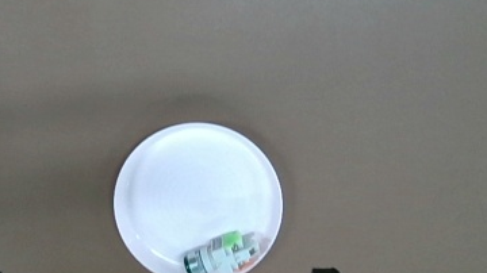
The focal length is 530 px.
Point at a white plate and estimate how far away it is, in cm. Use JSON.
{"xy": [196, 183], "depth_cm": 58.3}
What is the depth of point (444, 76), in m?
0.558
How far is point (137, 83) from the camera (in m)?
0.577
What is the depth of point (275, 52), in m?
0.565
